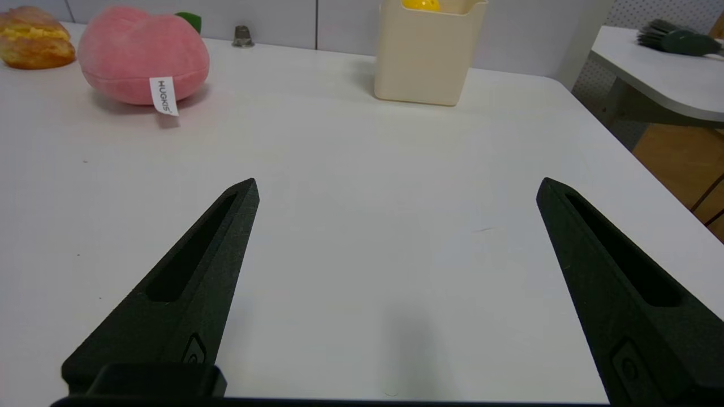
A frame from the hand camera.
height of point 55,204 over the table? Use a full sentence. Point 55,204 is 0.0 inches above the table.
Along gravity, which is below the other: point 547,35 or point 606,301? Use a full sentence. The one that's lower is point 547,35.
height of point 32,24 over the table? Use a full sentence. Relative to the table, the height of point 32,24 is 1.9 inches.
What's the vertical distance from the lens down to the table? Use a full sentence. The camera is 7.3 inches above the table.
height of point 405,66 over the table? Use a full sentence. Measured up from the table, point 405,66 is at 1.8 inches.
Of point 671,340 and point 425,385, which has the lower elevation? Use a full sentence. The one that's lower is point 425,385.
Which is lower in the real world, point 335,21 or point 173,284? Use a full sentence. The one that's lower is point 335,21.
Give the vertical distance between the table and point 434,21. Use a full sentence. Point 434,21 is 3.9 inches above the table.
